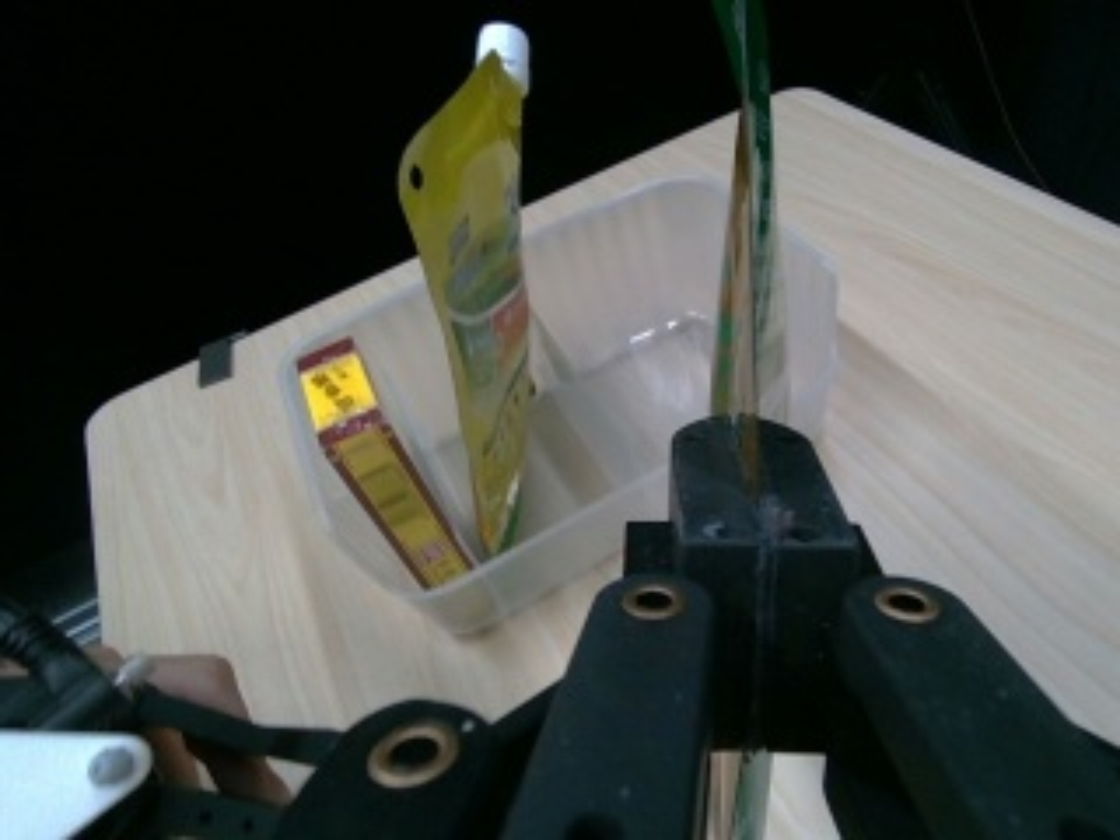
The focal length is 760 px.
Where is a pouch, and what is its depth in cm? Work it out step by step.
Position in the image: (481, 295)
Edge pixels: (460, 89), (470, 495)
Apparent size = sqrt((470 - 460)^2 + (495 - 89)^2) = 406 px
Real size ≈ 14.6 cm
Depth = focal length * real size / apparent size = 760 * 14.6 / 406 = 27.3 cm
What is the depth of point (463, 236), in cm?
24.3
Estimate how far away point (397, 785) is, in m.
0.052
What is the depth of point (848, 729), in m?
0.073
